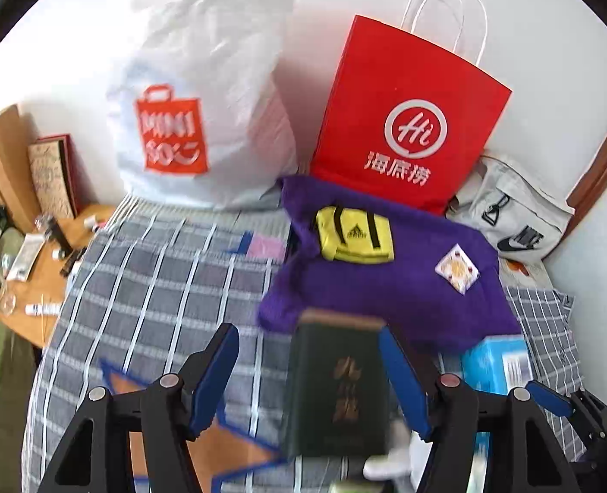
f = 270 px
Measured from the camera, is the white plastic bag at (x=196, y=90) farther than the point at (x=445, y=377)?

yes

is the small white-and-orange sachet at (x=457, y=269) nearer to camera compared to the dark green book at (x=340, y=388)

no

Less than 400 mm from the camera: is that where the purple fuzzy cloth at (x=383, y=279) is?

yes

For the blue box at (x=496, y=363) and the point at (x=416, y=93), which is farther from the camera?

the point at (x=416, y=93)

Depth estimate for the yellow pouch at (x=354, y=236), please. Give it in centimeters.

33.7 cm

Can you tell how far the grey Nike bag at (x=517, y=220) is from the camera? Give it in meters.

0.360 m

